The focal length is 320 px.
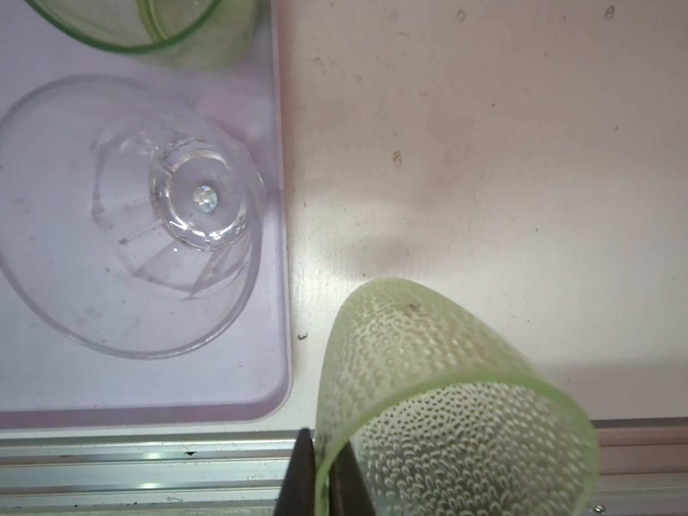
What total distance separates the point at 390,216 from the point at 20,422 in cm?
28.7

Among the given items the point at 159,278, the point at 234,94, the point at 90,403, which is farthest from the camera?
the point at 90,403

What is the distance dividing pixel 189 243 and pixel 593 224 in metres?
0.250

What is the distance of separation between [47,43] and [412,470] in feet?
0.801

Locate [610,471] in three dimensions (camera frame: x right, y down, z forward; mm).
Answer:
(216, 164, 277)

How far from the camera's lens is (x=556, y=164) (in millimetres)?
199

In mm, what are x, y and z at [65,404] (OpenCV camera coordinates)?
(-198, 98, 207)

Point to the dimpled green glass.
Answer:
(447, 374)

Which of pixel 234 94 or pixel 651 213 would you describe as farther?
pixel 651 213

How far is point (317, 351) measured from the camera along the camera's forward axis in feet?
0.712

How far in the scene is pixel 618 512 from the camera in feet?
0.953

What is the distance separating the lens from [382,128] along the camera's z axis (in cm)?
18.0

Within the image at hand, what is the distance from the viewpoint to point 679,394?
264 mm

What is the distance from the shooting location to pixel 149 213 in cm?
17.5

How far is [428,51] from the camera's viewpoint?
6.78 inches

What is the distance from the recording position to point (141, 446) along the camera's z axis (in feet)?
0.738

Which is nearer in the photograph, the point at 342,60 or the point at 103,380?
the point at 342,60

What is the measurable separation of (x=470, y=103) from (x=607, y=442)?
0.892ft
